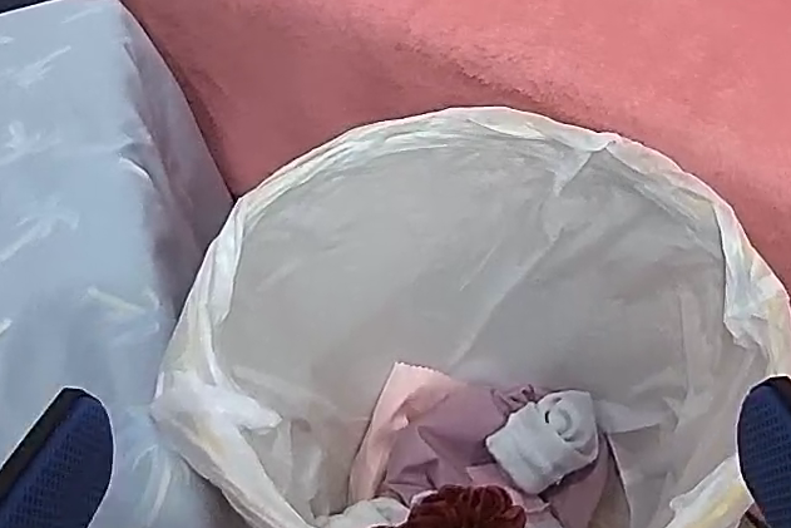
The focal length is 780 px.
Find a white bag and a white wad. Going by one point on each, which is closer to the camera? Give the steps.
White bag: at (749, 269), depth ≈ 31.3 cm
White wad: at (549, 432), depth ≈ 43.0 cm
Depths: 31.3 < 43.0
Closer: white bag
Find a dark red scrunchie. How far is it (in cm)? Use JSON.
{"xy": [460, 527], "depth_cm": 38.2}
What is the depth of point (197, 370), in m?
0.278
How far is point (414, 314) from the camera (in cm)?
45.8
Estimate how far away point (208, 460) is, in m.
0.249
